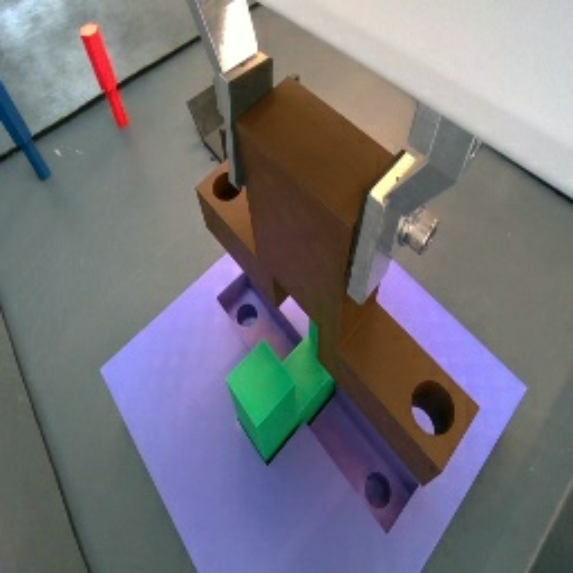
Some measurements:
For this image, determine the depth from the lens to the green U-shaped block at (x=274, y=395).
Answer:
0.203 m
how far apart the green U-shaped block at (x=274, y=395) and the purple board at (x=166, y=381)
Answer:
0.107 m
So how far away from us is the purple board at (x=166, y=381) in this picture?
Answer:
0.269 m
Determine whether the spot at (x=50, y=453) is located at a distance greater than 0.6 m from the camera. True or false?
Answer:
false
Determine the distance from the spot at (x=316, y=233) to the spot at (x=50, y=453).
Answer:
0.299 m
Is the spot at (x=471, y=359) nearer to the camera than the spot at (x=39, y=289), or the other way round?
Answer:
the spot at (x=471, y=359)
